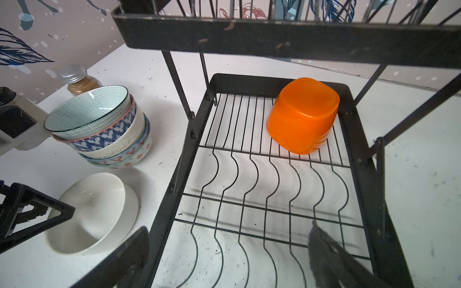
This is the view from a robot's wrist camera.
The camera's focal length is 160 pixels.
Q1. Which way should the gripper drift, left or right, to steer clear of the black dish rack at 407,43?
A1. Left.

Q2. Swinging the camera to the right, is the white bowl at 103,199 lost from view later or earlier than the middle of the current shot?
A2. Earlier.

